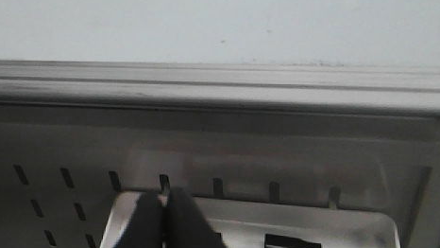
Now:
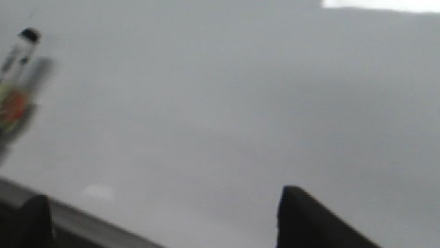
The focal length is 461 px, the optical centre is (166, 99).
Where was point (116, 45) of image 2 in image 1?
out of view
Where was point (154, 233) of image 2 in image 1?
out of view
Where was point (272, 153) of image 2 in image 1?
out of view
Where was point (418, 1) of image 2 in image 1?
out of view
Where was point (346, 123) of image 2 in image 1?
out of view
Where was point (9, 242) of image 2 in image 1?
on the gripper
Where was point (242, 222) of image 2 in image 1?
out of view
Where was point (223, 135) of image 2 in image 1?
out of view
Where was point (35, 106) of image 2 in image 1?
out of view
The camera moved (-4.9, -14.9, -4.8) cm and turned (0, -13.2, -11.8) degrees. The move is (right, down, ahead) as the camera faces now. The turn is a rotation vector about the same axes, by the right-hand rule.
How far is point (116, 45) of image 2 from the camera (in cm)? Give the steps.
Same point in image 1: out of view, so can't triangulate
Depth by eye ≈ 38.2 cm
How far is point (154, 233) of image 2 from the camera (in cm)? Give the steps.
Same point in image 1: out of view, so can't triangulate
Depth by eye ≈ 33.6 cm
